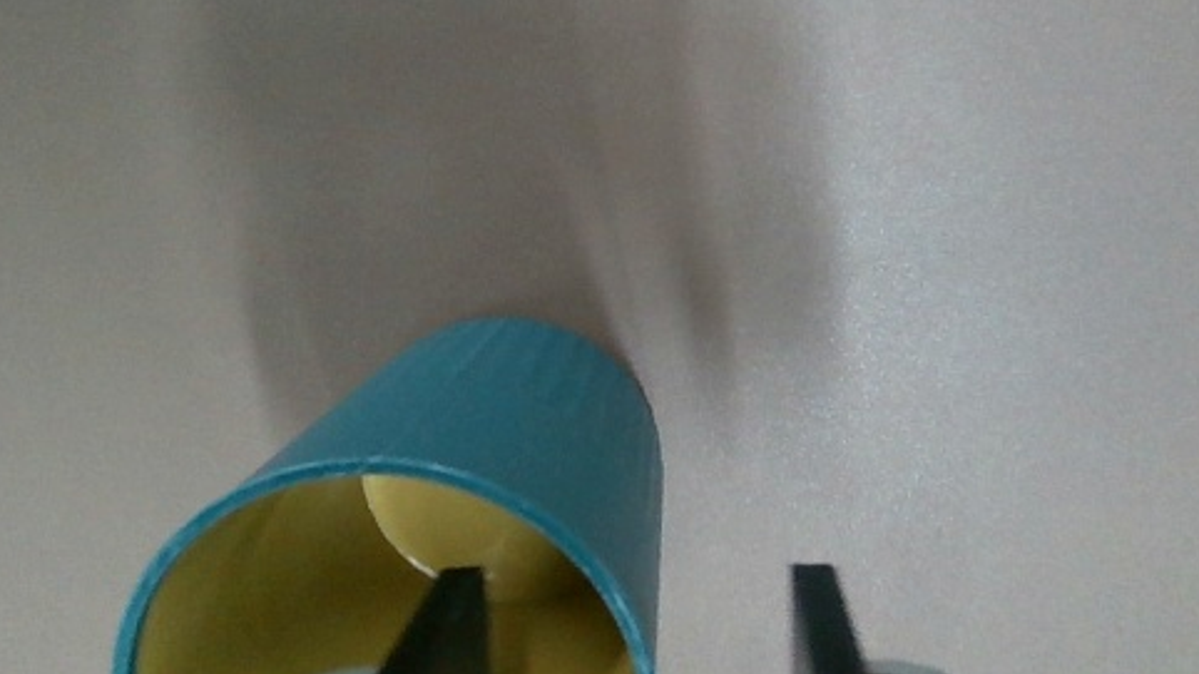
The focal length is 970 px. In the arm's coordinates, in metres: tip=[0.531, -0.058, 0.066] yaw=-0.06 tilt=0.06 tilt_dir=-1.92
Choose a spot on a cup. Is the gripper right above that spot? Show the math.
Cup: at (523, 436)
Going straight down, the gripper lands at: (636, 612)
Gap right in the picture: about -0.017 m
Gap up in the picture: about 0.032 m
Picture right, in the arm's axes = (cos(yaw), sin(yaw)) = (cos(-0.06), sin(-0.06)) = (0.998, -0.060)
Picture up, in the arm's axes = (-sin(yaw), cos(yaw)) = (0.060, 0.998)
Move = gap right * picture right + gap up * picture up = -0.017 * (0.998, -0.060) + 0.032 * (0.060, 0.998) = (-0.015, 0.033) m
Target = tip + move = (0.531, -0.058) + (-0.015, 0.033) = (0.516, -0.025) m
Distance to move = sqrt((-0.015)^2 + 0.033^2) = 0.036 m
Lined up (within 0.02 m)? 0.036 >= 0.02, so no
